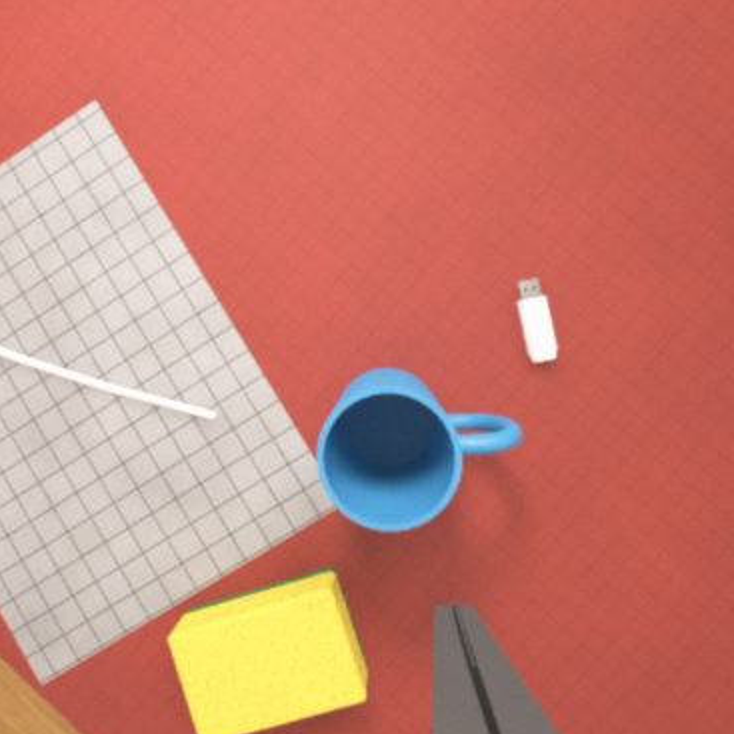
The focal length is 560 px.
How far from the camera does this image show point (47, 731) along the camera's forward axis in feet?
4.27

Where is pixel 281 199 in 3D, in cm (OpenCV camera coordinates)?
(-5.7, -11.1, 35.5)

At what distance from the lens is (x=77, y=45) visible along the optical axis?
0.35 metres

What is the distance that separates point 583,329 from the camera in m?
0.36

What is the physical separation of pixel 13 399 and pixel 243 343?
165 mm

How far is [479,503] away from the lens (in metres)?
0.37

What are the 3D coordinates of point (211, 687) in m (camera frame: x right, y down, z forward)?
(-0.094, 0.189, 0.345)

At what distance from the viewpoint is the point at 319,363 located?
1.189 feet

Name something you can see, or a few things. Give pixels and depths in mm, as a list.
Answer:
- plug (537, 321): 347 mm
- mug (399, 451): 361 mm
- sponge (269, 657): 343 mm

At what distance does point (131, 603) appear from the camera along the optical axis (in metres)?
0.38

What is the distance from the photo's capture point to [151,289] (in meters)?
0.36

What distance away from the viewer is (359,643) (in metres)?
0.37
